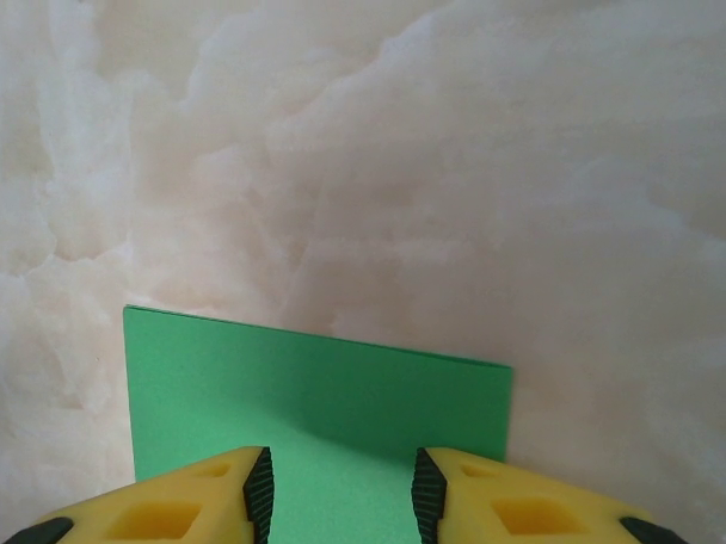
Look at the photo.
end-effector offset to the green paper seen at (x=342, y=410): Left by 0.1 centimetres, up by 0.7 centimetres, forward by 0.9 centimetres.
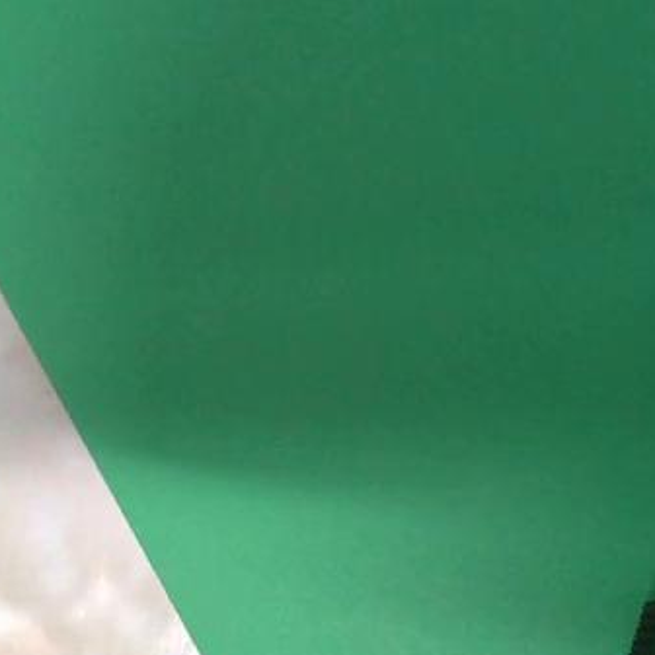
end-effector offset to the green paper seen at (x=439, y=229): Right by 1.7 centimetres, up by 4.5 centimetres, forward by 2.0 centimetres.
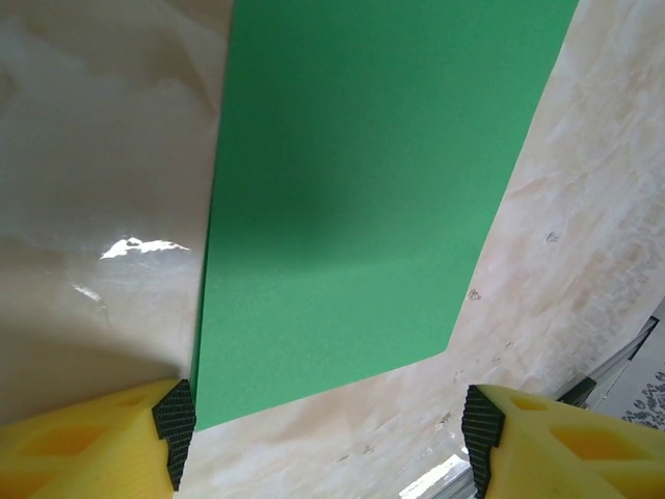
end-effector offset to the green paper seen at (x=377, y=114): Right by 1.0 centimetres, up by 6.0 centimetres, forward by 2.4 centimetres.
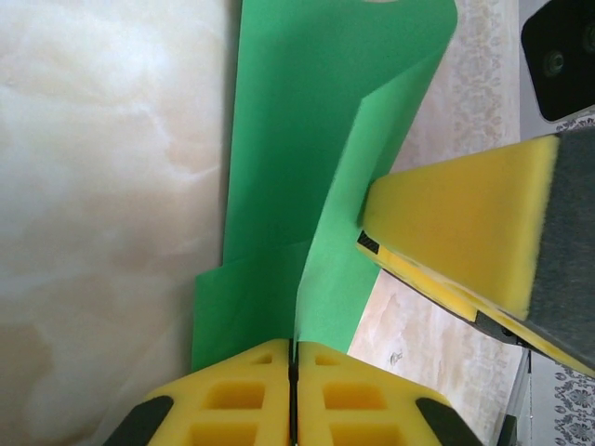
end-effector offset to the paper seen at (x=336, y=73): Right by 1.1 centimetres, up by 6.6 centimetres, forward by 3.4 centimetres.
